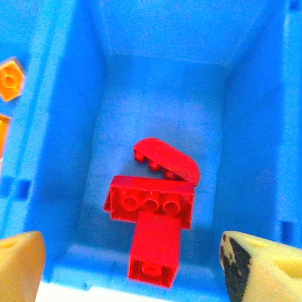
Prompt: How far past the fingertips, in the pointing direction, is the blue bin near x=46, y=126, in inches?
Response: 2.7 in.

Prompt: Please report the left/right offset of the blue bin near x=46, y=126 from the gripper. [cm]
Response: It's 5.0 cm left.

